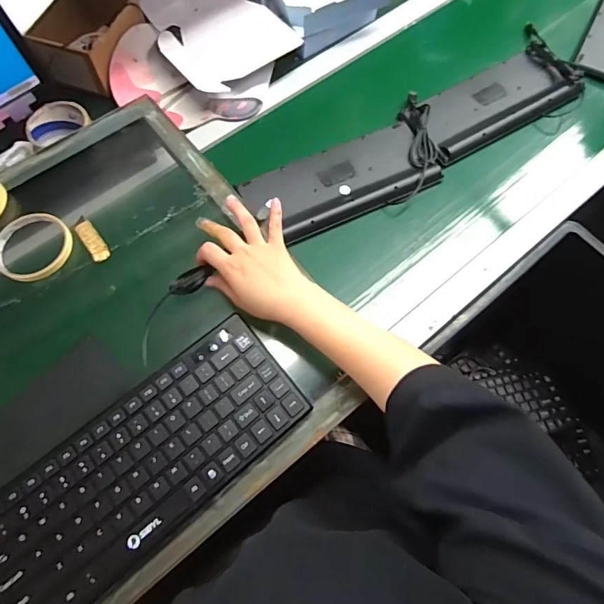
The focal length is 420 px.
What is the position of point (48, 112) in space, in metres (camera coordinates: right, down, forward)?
(-0.369, -0.276, 0.582)

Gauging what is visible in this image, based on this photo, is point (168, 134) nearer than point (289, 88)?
Yes

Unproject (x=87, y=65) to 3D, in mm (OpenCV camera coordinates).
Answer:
(-342, -377, 634)

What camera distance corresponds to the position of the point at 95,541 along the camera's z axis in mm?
367

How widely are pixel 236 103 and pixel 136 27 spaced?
0.718 ft

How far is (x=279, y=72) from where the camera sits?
2.344ft

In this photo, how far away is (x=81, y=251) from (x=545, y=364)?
869mm

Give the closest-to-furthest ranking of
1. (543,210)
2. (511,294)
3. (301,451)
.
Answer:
(301,451)
(543,210)
(511,294)

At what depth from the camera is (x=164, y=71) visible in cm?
70.9

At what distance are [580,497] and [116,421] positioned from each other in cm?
35.8

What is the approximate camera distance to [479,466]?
30.7 cm

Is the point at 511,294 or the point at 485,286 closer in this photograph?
the point at 485,286

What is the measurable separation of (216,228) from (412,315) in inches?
11.17

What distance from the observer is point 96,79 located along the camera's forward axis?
25.76 inches

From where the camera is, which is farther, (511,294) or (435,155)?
(511,294)

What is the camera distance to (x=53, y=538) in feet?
1.197

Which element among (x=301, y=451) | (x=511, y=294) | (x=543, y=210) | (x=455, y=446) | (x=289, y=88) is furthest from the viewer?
(x=511, y=294)

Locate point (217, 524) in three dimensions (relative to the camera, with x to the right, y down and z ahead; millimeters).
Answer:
(-78, 204, 402)

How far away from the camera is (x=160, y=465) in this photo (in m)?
0.390

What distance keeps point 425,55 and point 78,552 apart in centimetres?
106.7

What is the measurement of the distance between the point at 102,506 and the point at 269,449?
0.154m

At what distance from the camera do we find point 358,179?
2.103 ft

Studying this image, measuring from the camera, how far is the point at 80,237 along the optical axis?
0.483 m
